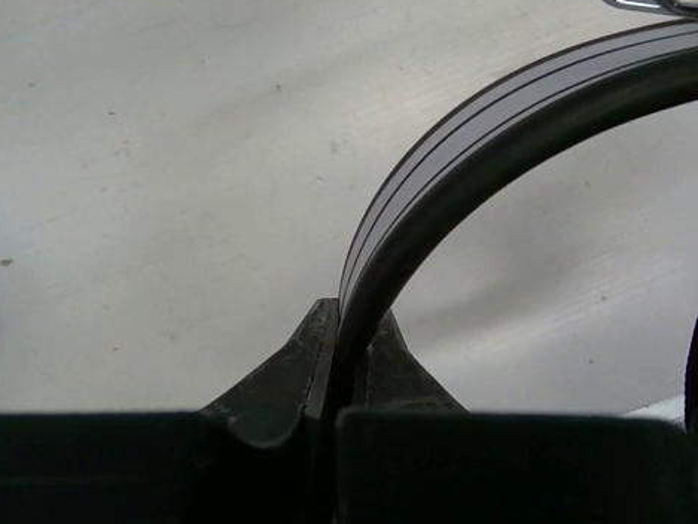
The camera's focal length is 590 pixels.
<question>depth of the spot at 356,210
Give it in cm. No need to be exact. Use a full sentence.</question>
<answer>The spot at 356,210 appears at a camera distance of 33 cm.</answer>
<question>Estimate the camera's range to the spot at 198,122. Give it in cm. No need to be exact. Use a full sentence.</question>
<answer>The z-distance from the camera to the spot at 198,122 is 33 cm.</answer>
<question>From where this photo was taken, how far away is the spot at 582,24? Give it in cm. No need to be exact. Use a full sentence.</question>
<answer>The spot at 582,24 appears at a camera distance of 32 cm.</answer>
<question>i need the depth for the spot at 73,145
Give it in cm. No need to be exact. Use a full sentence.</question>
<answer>Judging by eye, the spot at 73,145 is 34 cm from the camera.</answer>
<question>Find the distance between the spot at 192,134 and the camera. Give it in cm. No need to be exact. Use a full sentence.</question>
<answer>The distance between the lens and the spot at 192,134 is 33 cm.</answer>
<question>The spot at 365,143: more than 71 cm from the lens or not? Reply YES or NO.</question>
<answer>NO</answer>
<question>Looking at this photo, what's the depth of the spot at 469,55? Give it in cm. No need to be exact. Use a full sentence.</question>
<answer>The camera depth at the spot at 469,55 is 32 cm.</answer>
